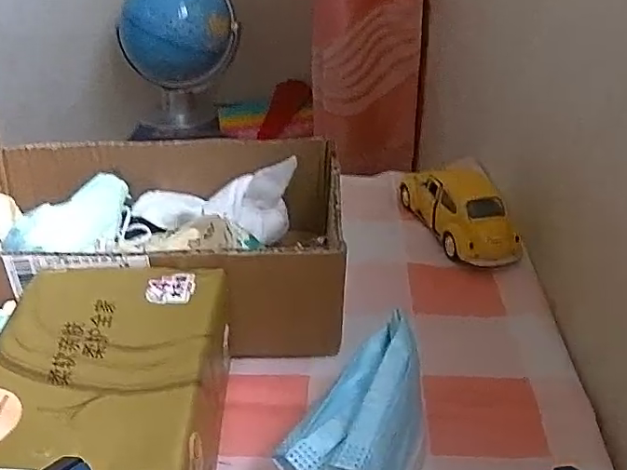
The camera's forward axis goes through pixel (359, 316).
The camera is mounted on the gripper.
Q1. What translation vector, in cm, points from the camera to the globe? Axes: x right, y down, z forward.
A1. (-24.0, -43.0, 105.8)

Q2. What is the 3D position of the gold tissue pack relative to the camera, given as x, y, z in cm with axes x right, y down, z forward?
A2. (-8.1, 2.9, 24.3)

Q3. Report the vector from the camera to the folded blue face mask as three numbers in cm, with axes x right, y down, z forward.
A3. (1.2, 4.2, 24.5)

Q4. What translation vector, in cm, points from the camera to the yellow toy car? Axes: x right, y down, z forward.
A4. (8.9, -5.8, 43.0)

